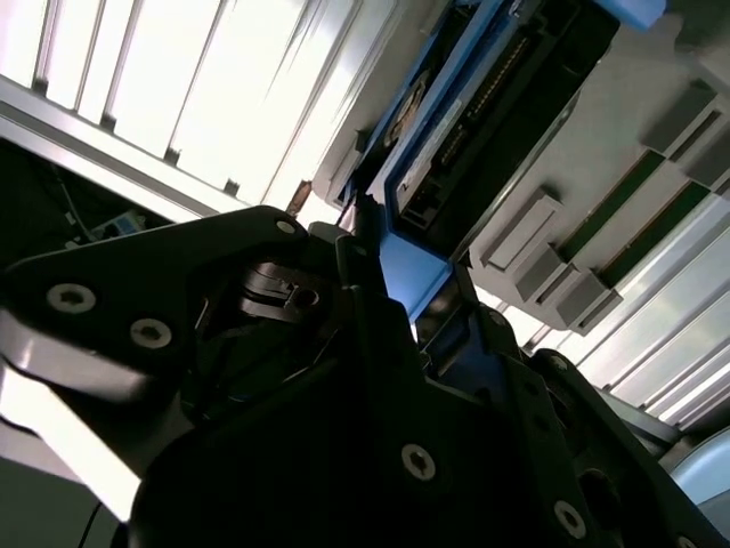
Q: In three-dimensional space, how far apart are point column 128, row 315 and the disk at column 491, row 103? Use millimeters. Roughly is fine.
A: About 99 millimetres.
Q: In three-dimensional space, how far apart are point column 256, row 54 and point column 251, row 31? Use millimeters. Roughly is fine.
A: About 11 millimetres.
Q: In three-dimensional space, how far apart are point column 526, row 121 and point column 503, row 371? Use millimeters. Roughly is fine.
A: About 64 millimetres.
Q: In three-dimensional space, how far apart are point column 162, row 26 and point column 127, row 454? Use millimeters. Roughly is fine.
A: About 249 millimetres.
Q: depth of the disk at column 491, row 103
Use millimeters. Roughly is fine.
A: About 117 millimetres.
